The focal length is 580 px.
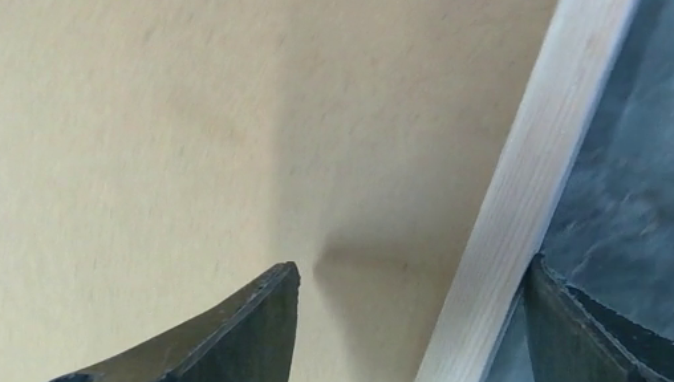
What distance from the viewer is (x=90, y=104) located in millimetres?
206

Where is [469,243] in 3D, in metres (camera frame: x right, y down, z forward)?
(0.035, 0.014, 0.148)

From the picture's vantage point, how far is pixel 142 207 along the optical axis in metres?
0.199

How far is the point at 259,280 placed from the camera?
131 millimetres

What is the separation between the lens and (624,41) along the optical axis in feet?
0.439

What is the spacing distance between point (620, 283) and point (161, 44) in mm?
155

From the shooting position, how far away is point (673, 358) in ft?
0.251

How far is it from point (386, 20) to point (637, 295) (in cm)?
9.9

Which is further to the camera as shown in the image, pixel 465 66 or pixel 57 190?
pixel 57 190

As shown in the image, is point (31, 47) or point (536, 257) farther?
point (31, 47)

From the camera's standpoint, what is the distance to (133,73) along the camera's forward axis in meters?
0.198

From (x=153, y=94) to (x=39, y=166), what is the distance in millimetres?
57

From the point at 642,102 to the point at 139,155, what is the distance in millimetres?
153

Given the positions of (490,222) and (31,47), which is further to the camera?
(31,47)

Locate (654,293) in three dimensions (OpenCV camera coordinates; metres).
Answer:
(0.079, 0.026, 0.133)

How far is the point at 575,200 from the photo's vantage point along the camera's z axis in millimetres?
141

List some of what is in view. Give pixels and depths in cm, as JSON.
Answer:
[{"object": "board", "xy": [122, 89], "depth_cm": 20.0}]

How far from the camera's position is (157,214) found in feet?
0.644
